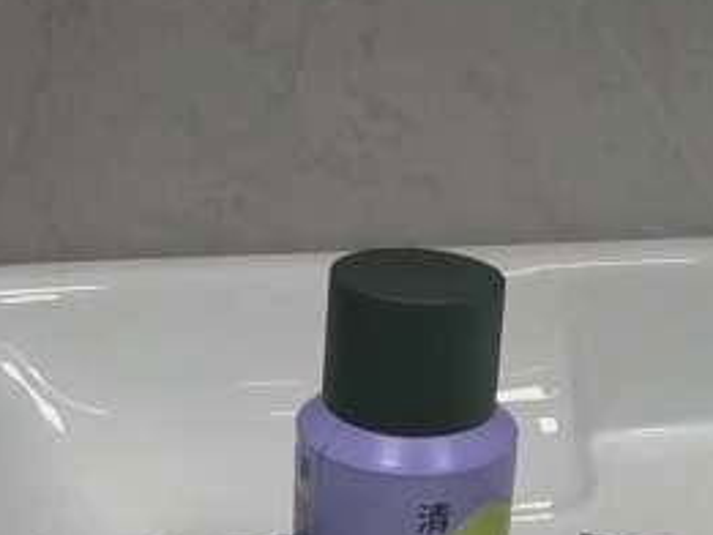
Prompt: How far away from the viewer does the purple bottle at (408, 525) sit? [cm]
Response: 18.2 centimetres

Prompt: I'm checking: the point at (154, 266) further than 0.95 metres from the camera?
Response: Nope

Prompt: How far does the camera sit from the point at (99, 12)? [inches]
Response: 14.2 inches

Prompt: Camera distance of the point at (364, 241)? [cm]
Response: 39.8 centimetres

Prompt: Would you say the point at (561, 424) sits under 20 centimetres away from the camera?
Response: Nope

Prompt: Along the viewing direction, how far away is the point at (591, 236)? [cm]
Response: 41.1 centimetres

